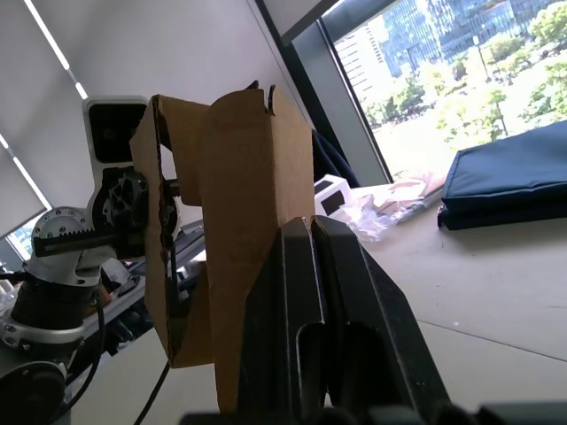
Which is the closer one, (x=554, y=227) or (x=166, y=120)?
(x=166, y=120)

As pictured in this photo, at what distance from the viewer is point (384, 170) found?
1.17 meters

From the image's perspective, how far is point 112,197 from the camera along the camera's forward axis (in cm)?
21.3

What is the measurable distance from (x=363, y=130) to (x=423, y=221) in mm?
635

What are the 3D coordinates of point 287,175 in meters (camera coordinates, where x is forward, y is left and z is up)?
(0.110, 0.000, 0.012)

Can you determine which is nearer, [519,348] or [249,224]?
[249,224]

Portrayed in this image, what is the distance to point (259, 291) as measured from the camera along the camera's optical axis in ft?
0.23

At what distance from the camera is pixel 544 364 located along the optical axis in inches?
10.10

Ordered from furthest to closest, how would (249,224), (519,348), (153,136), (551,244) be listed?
(551,244) → (519,348) → (153,136) → (249,224)

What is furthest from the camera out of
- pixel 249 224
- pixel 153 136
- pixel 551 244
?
pixel 551 244

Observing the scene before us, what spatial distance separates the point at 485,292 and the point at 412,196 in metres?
0.32

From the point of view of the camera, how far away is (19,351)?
0.27 m

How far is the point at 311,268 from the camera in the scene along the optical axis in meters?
0.07

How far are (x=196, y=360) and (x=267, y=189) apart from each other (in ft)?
0.23

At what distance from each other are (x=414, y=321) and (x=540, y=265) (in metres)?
0.38

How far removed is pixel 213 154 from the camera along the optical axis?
10.0 centimetres

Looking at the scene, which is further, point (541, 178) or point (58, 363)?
point (541, 178)

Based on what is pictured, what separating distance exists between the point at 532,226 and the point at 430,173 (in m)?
0.31

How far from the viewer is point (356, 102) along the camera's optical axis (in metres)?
1.27

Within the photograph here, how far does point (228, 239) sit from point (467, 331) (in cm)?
30.6

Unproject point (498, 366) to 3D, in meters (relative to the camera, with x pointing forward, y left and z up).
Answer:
(0.274, -0.168, -0.121)

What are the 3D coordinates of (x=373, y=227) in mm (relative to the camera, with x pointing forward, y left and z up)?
(624, -155, -24)

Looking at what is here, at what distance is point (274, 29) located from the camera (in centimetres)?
121.5
